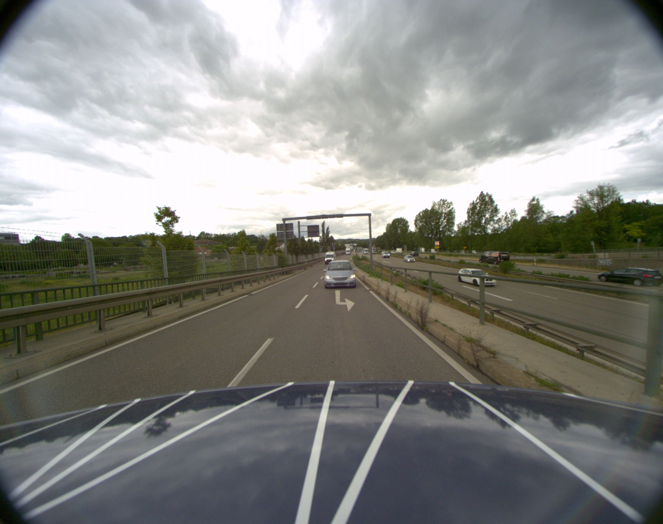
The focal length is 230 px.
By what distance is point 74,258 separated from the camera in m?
5.53

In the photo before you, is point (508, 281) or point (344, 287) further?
point (508, 281)

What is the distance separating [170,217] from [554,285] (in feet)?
96.1

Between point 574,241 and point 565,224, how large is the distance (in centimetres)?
412

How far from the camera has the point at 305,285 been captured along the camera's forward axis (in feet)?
53.4

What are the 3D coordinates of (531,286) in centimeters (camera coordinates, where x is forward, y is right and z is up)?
(2095, 1785, -196)

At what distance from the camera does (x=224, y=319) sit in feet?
23.3

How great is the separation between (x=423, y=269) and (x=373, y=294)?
93.8 feet

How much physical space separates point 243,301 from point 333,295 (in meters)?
4.09

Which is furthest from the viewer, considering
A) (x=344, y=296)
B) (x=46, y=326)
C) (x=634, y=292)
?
(x=634, y=292)

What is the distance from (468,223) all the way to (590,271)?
53710 millimetres

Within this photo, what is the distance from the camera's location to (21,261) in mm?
4591

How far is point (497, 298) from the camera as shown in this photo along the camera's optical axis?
16.8m

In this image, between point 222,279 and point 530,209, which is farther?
point 530,209

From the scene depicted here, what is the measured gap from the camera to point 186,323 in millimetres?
6853

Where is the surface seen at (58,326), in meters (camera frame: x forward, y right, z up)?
(4.31, -5.07, -1.14)

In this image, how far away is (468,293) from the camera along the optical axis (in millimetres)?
18825

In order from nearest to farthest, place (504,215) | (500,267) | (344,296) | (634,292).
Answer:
(344,296), (634,292), (500,267), (504,215)

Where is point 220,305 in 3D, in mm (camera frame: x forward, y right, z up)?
(9250, -4458, -1609)

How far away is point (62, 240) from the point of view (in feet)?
18.2

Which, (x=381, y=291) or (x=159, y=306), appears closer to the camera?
(x=159, y=306)

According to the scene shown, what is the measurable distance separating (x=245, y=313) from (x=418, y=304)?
19.0 ft

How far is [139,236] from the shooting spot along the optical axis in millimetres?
10597
